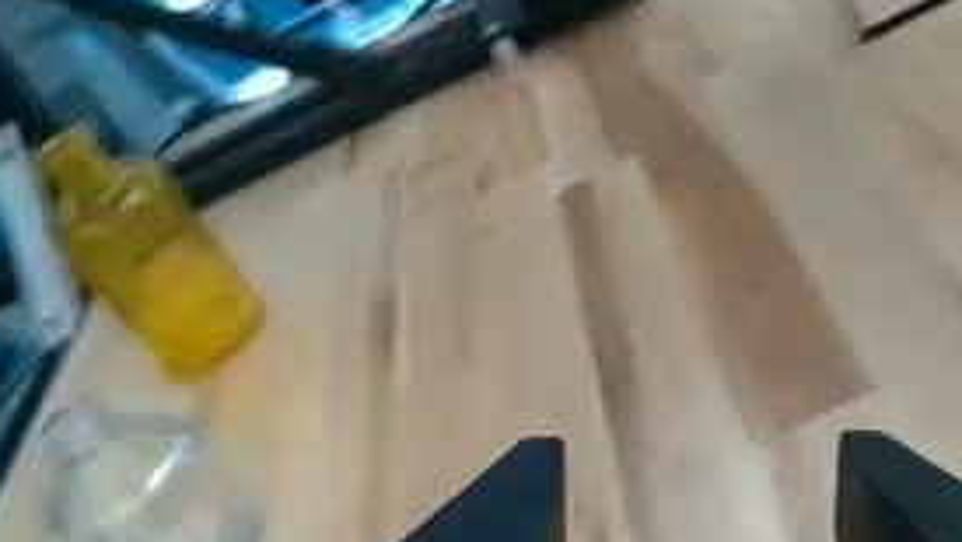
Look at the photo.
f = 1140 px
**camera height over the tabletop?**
It's 0.239 m up.

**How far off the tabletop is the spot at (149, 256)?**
It's 0.064 m up.

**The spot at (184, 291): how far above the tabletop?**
Its height is 0.040 m.

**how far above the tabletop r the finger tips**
The tips are 0.165 m up.

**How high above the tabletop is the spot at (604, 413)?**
Its height is 0.000 m.

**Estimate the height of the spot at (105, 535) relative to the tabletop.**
It's 0.041 m up.

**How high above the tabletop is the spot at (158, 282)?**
It's 0.051 m up.

